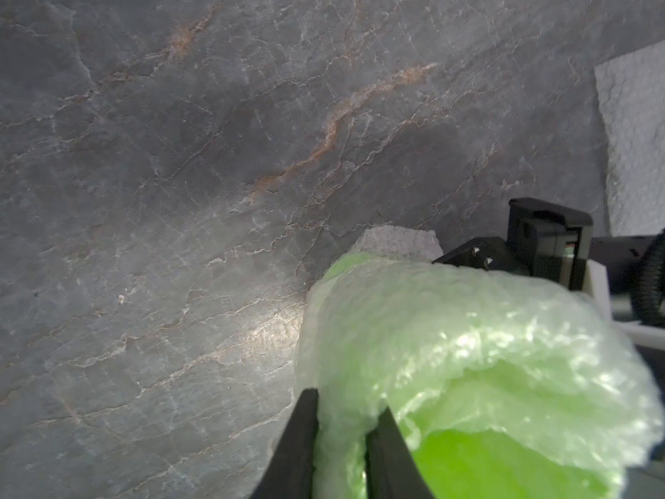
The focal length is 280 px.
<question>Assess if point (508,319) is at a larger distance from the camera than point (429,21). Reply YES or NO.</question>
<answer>NO</answer>
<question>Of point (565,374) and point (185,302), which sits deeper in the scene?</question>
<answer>point (185,302)</answer>
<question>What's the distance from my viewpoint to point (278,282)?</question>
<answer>227 millimeters</answer>
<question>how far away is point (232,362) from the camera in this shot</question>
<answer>231 millimeters</answer>
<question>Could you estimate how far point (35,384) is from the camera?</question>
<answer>207 millimeters</answer>
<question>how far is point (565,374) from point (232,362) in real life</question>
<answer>221 millimeters</answer>
